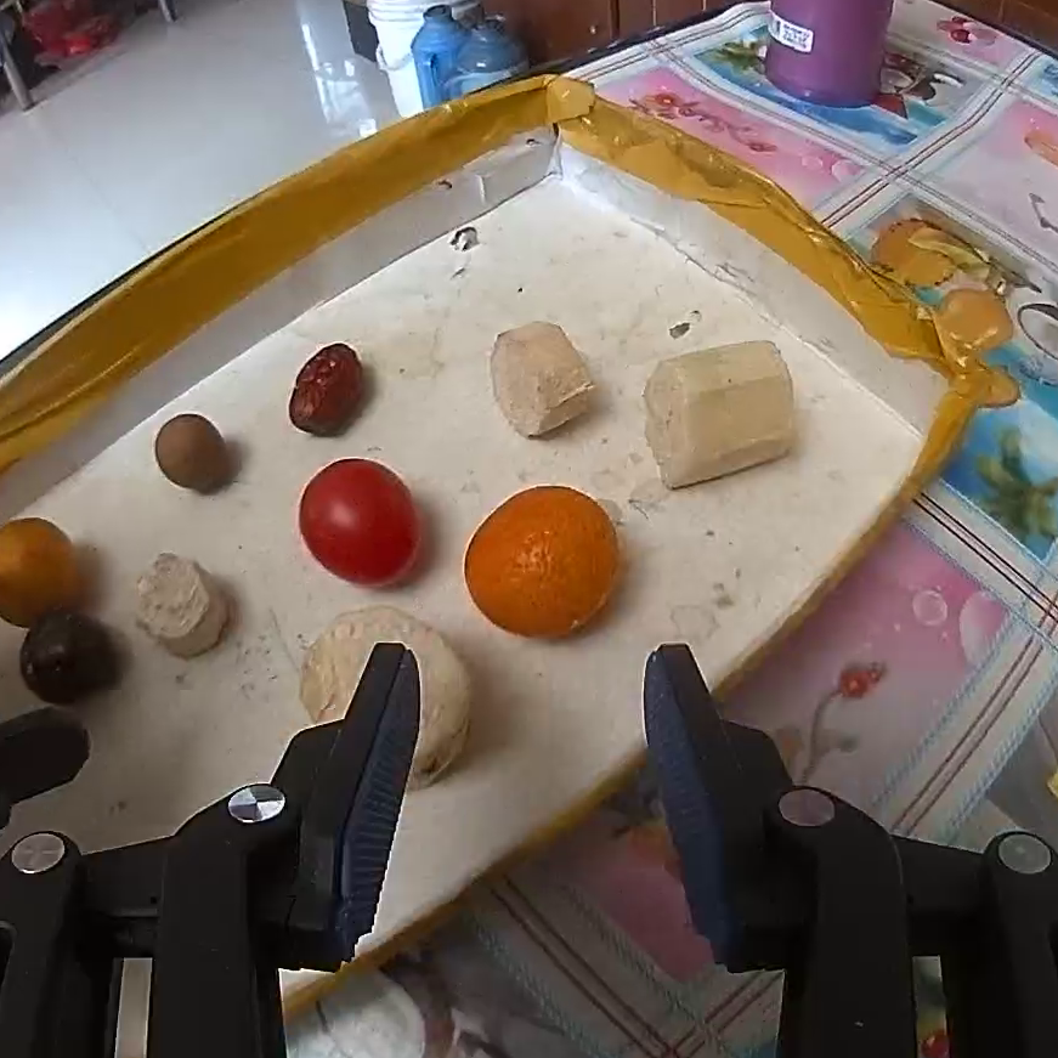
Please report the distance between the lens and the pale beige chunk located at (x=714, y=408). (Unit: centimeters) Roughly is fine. Approx. 18cm
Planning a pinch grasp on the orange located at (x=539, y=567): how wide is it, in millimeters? Approx. 35mm
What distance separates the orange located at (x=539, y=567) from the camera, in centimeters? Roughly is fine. Approx. 16cm
